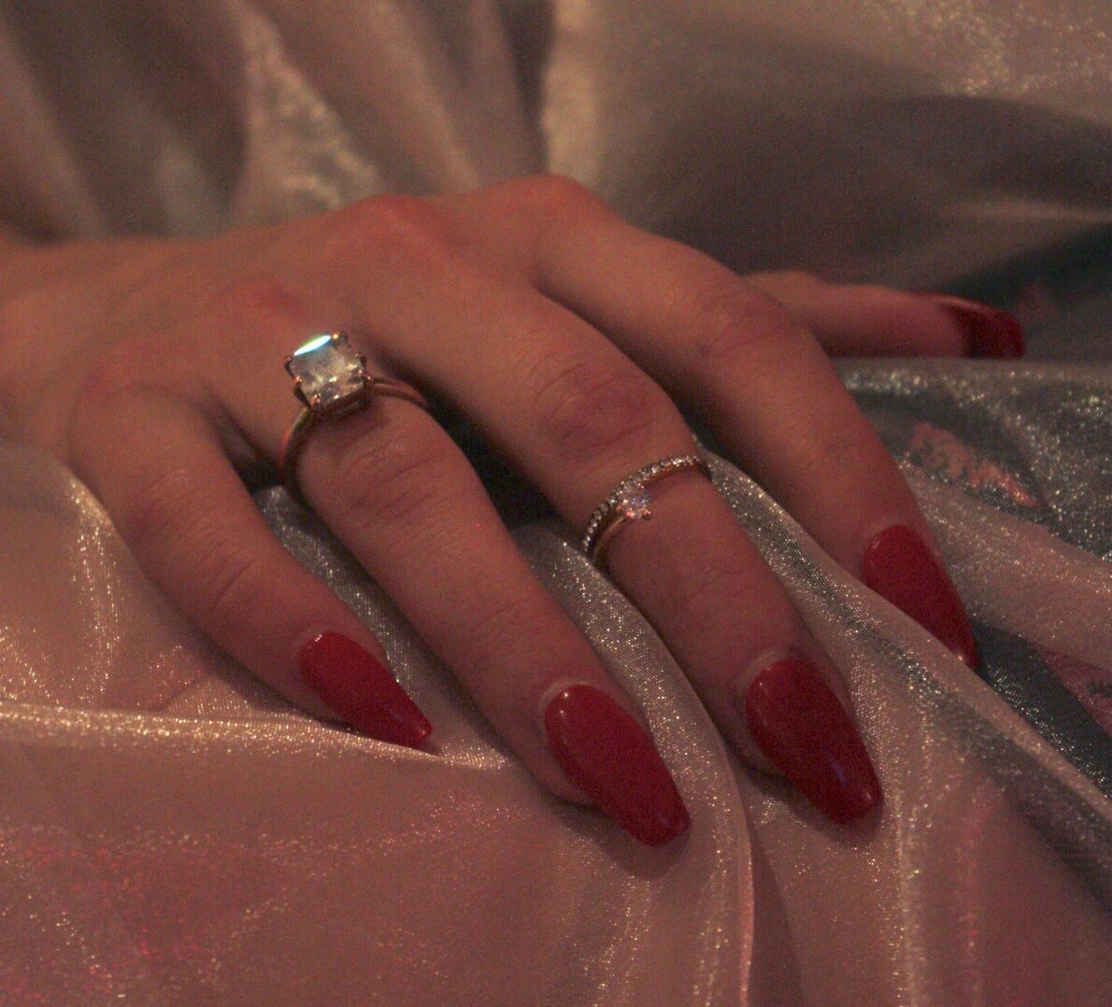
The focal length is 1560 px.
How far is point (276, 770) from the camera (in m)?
0.164
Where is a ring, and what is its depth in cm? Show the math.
Location: (329, 394)
Edge pixels: (278, 473), (363, 355)
Size in the image = √((363 − 278)² + (473 − 355)²) = 145 px
Actual size ≈ 1.7 cm
Distance from the camera = focal length × actual size ÷ size in the image = 1560 × 1.7 ÷ 145 = 18.3 cm
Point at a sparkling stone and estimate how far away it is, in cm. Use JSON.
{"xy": [327, 370], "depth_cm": 18.4}
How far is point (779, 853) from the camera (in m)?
0.165
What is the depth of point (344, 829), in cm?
16.2
